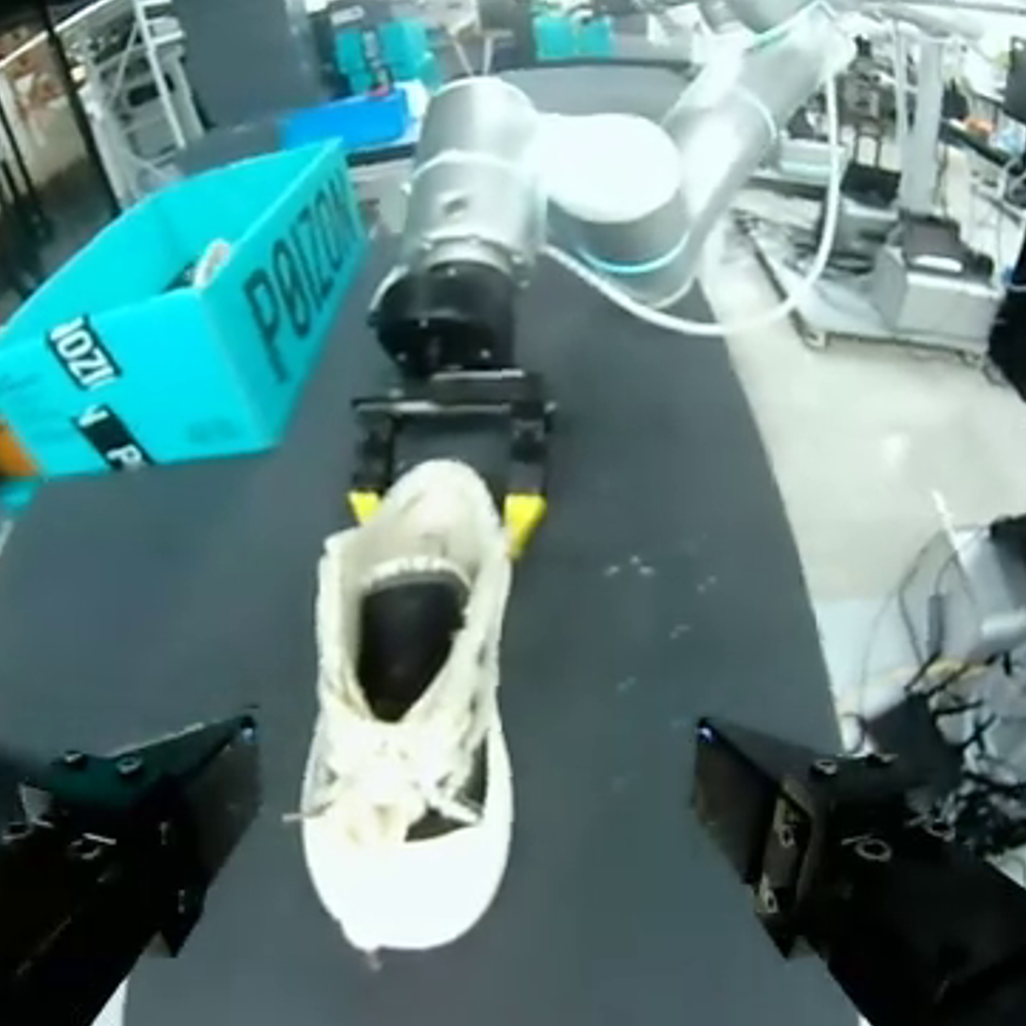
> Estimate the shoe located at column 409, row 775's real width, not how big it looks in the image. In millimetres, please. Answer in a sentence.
It measures about 74 mm.
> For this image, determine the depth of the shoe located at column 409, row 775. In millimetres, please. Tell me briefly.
Approximately 219 mm.
